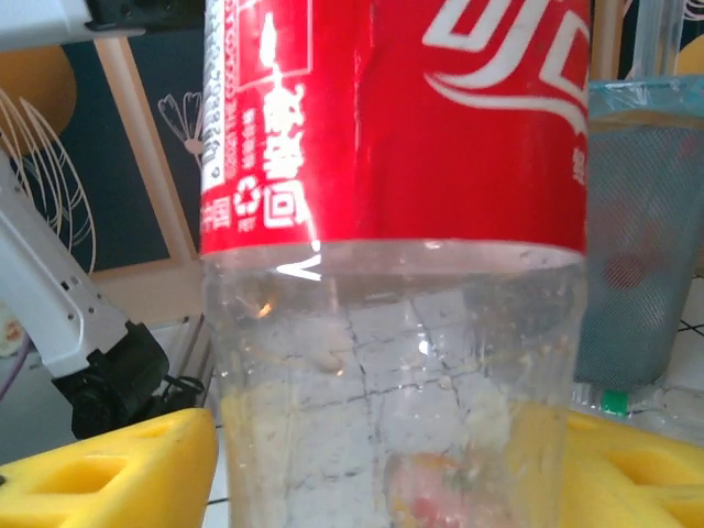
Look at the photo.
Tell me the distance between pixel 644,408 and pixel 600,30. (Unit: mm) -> 555 millimetres
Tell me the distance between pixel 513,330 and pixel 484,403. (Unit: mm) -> 11 millimetres
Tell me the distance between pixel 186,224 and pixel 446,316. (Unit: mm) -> 691 millimetres
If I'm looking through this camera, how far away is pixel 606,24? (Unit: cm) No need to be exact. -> 64 centimetres
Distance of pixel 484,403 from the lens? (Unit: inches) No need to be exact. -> 2 inches
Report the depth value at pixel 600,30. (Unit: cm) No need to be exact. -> 64 centimetres
